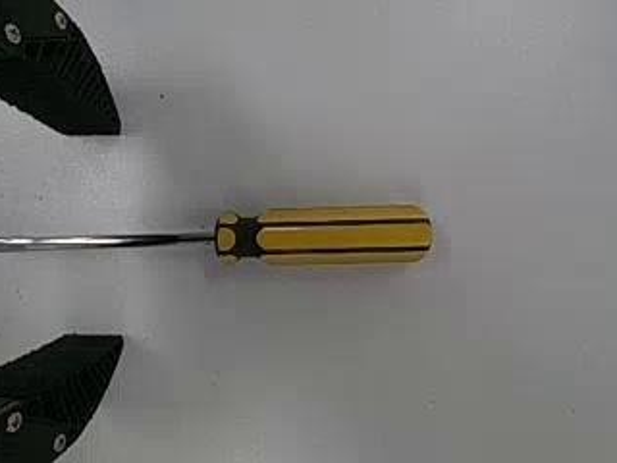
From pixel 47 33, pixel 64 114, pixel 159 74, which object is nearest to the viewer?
pixel 47 33

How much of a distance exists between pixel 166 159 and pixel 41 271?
0.234 feet

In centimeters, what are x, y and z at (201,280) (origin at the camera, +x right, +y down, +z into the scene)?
(-4.4, 2.0, 16.8)

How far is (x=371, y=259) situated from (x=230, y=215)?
0.053m

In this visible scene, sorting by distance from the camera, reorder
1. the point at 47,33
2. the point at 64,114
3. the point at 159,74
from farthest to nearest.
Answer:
1. the point at 159,74
2. the point at 64,114
3. the point at 47,33

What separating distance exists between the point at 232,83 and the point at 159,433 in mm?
147

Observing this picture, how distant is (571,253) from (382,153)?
82mm

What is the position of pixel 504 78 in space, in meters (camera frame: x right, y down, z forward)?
(0.075, -0.059, 0.166)

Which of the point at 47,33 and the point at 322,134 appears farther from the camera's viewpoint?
the point at 322,134

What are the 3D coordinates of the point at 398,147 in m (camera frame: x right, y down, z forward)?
(0.035, -0.033, 0.167)

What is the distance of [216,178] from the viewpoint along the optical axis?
0.546 ft

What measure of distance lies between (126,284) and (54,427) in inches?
2.39

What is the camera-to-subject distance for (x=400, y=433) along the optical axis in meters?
0.170

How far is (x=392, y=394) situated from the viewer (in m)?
0.170

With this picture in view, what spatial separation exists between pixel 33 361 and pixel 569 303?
0.654 feet

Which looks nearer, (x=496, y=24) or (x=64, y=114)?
(x=64, y=114)

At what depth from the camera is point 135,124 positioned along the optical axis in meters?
0.165

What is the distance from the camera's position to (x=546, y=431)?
0.560ft

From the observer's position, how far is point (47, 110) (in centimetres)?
13.8

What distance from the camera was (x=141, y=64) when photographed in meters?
0.165

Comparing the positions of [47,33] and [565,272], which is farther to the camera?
[565,272]

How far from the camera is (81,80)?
134 millimetres

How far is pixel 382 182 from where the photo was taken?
167 millimetres
